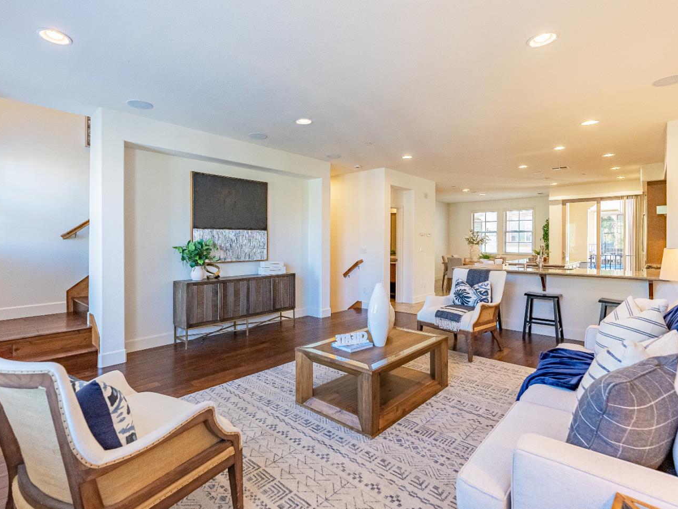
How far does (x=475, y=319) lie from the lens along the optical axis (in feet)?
12.8

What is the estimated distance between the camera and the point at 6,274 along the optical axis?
425 centimetres

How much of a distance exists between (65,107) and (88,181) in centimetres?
150

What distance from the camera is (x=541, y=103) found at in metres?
3.62

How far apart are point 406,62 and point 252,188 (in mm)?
3295

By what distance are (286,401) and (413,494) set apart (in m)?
1.31

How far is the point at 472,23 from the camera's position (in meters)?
2.27

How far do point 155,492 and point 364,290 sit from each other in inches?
235

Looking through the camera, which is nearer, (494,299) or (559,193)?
(494,299)

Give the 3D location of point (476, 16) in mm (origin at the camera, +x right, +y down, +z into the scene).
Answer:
(825, -1433, 2200)

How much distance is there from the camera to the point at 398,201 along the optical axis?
7.76m

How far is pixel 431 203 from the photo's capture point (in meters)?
8.37

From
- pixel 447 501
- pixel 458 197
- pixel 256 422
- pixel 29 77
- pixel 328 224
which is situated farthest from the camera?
pixel 458 197

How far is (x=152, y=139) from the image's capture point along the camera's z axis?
412 centimetres

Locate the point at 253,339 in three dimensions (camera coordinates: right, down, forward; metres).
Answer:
(-1.14, 1.13, 4.79)

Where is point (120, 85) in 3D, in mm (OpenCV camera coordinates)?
(-1920, -1485, 3158)

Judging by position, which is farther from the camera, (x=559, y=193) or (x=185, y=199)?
(x=559, y=193)

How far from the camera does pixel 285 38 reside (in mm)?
2443

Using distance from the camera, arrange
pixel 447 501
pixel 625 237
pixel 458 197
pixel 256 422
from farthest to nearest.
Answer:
pixel 458 197 → pixel 625 237 → pixel 256 422 → pixel 447 501

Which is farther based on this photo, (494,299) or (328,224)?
(328,224)

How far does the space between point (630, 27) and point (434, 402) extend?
2.87 metres

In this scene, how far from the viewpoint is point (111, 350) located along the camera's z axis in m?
3.82

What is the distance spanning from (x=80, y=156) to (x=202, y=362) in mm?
3356
